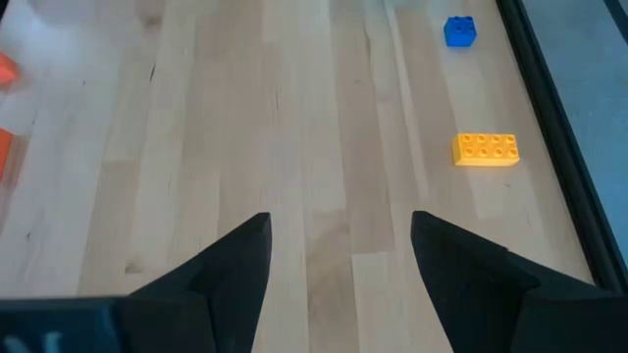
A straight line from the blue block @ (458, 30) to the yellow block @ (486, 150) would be 0.174 m long.
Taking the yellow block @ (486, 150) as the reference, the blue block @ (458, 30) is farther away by 0.064 m.
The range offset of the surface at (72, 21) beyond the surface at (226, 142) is 0.071 m.
